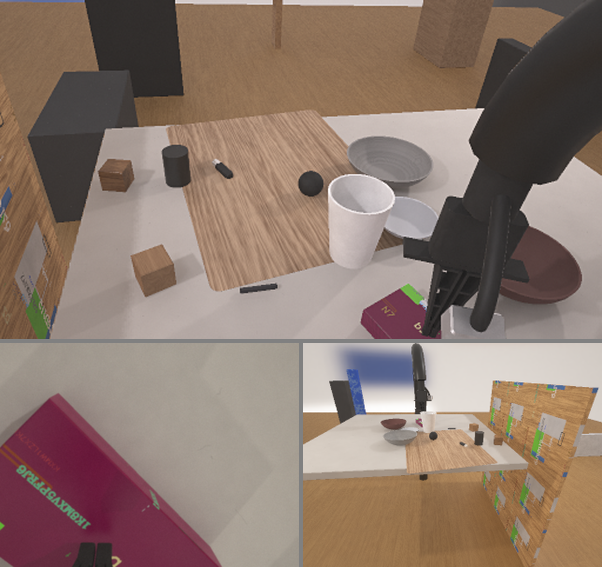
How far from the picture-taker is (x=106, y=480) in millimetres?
129

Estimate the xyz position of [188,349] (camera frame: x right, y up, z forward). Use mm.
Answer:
(19, 53, 143)

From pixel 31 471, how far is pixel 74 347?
2.49 inches

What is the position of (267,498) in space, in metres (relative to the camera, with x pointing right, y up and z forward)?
(0.071, -0.026, 0.176)

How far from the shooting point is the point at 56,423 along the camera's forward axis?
11.8 cm

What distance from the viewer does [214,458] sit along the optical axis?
163mm

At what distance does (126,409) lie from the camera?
14.7 centimetres

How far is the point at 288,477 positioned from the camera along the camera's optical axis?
0.569 feet

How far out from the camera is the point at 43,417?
11.6 centimetres

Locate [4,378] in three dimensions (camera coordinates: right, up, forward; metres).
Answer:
(-0.072, 0.038, 0.133)

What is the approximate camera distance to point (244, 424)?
6.26 inches

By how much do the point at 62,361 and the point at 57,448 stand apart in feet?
0.149

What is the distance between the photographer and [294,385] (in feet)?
0.514

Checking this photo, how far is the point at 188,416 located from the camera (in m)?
0.153

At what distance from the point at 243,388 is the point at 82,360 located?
85mm
